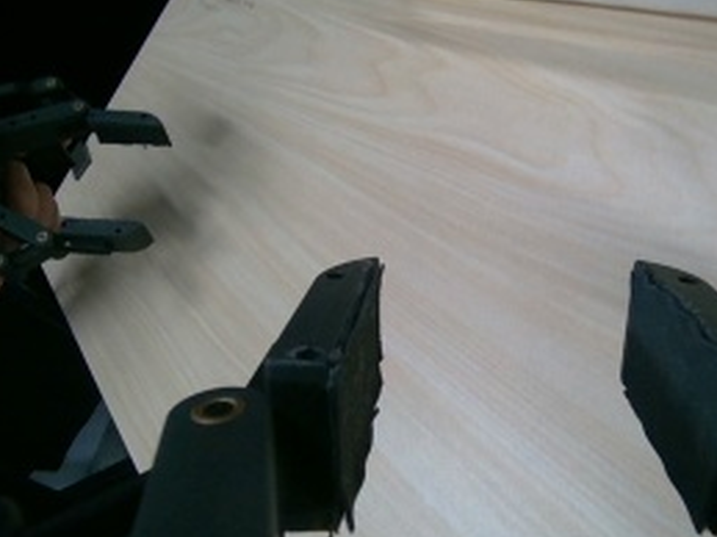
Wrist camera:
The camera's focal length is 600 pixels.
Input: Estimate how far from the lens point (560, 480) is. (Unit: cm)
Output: 17.8 cm.
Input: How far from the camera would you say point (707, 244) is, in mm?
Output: 169 mm.
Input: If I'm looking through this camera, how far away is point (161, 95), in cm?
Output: 49.7 cm.
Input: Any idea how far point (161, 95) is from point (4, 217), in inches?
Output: 7.6 in.
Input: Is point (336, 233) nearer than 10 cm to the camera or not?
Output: No.
